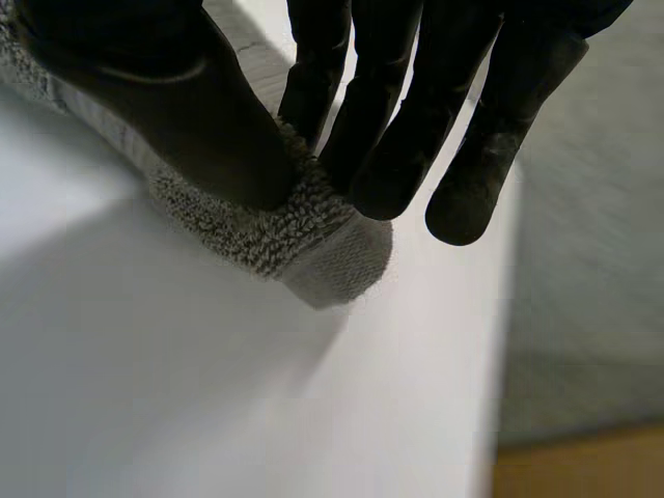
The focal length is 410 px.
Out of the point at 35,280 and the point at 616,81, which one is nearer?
the point at 35,280

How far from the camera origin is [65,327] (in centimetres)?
12.8

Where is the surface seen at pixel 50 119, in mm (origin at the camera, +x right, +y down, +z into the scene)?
(-100, -45, 145)

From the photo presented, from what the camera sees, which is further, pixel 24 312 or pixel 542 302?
pixel 542 302

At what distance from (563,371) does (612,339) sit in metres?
0.117

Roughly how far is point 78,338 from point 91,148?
70mm

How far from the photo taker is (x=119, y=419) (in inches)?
5.32

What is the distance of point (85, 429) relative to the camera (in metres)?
0.128

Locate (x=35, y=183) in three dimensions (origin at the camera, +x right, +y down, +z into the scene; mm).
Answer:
(-98, -21, 136)

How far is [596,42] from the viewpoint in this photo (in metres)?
0.513

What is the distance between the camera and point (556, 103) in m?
0.565

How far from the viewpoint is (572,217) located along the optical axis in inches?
24.81

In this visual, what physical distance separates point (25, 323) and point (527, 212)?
0.680 meters

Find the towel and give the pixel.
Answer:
(312, 239)

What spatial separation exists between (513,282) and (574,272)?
9.9 centimetres

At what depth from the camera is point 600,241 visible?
2.062 ft

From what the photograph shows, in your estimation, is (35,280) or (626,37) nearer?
(35,280)

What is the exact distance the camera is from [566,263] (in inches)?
26.33

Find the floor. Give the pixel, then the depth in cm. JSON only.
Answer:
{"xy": [581, 312], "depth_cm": 69.9}
